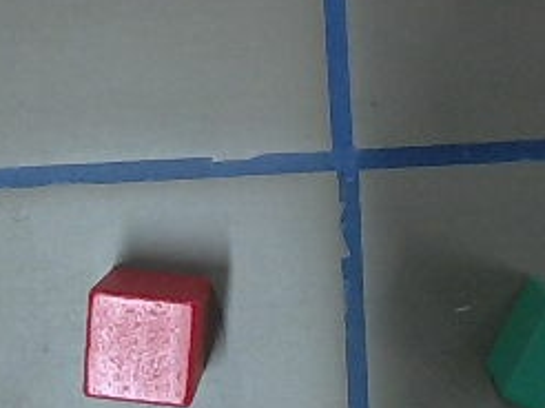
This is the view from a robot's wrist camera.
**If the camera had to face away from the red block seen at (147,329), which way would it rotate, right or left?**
right

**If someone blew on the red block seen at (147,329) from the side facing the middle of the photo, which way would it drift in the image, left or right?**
left

